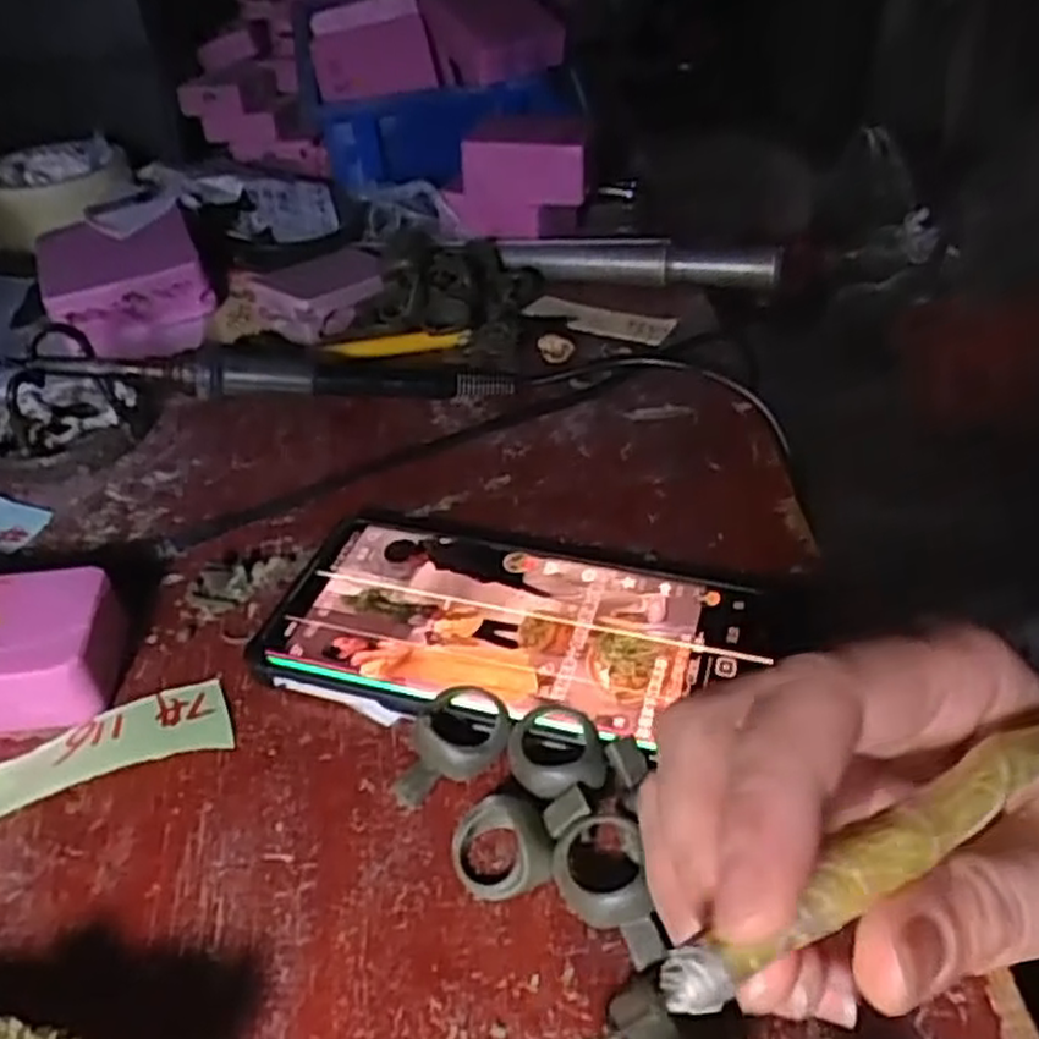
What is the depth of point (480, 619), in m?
0.295
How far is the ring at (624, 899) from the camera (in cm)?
22.5
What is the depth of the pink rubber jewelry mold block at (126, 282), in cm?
48.4
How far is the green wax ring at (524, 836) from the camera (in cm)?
23.7
